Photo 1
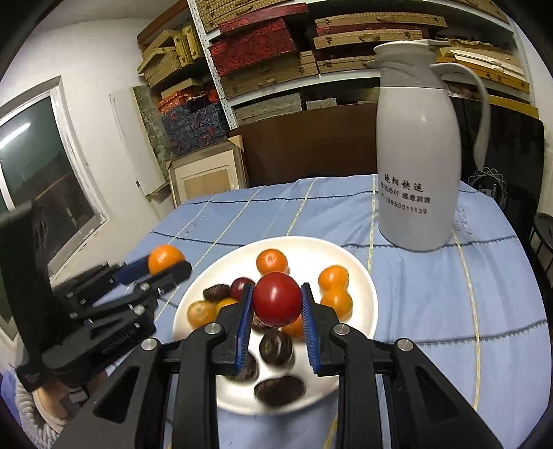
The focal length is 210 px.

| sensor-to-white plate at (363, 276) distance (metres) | 0.235 |
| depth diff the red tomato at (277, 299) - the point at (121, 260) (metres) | -1.015 |
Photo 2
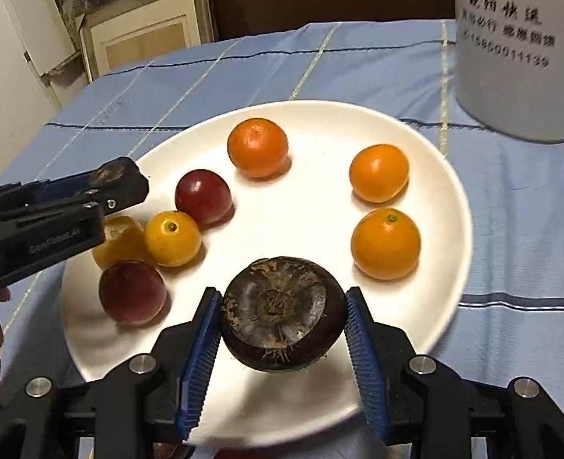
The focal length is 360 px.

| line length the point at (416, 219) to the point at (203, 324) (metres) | 0.152 |
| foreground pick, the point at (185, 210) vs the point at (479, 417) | point at (479, 417) |
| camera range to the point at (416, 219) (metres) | 0.206 |
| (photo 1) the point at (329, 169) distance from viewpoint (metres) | 1.049 |
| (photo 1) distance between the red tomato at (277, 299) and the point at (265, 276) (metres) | 0.016 |
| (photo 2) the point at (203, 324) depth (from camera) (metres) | 0.100 |
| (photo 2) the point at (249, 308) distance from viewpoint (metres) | 0.112 |
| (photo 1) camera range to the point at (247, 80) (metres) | 0.889 |
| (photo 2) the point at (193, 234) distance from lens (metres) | 0.216 |
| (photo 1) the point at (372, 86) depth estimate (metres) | 0.794 |
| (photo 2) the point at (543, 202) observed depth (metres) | 0.200 |
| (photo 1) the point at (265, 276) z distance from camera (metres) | 0.117 |
